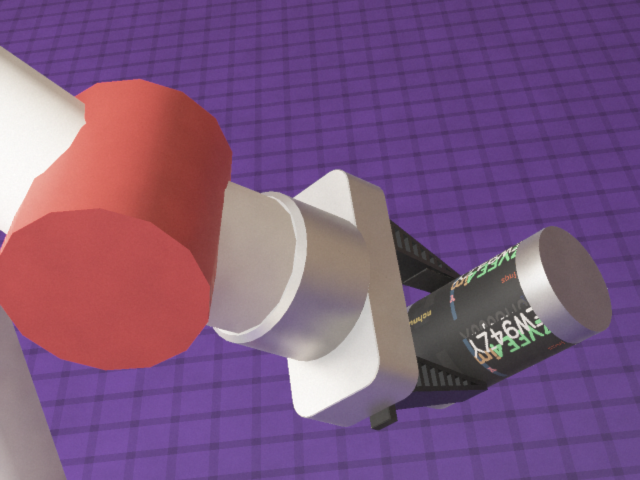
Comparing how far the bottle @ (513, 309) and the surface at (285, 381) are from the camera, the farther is the surface at (285, 381).
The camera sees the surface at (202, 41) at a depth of 1.69 m.
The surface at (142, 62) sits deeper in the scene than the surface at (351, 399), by 1.14 m.
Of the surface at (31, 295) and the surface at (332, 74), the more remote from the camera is the surface at (332, 74).
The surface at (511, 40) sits 1.58 m from the camera.
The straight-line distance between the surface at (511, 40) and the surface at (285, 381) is 0.70 m.
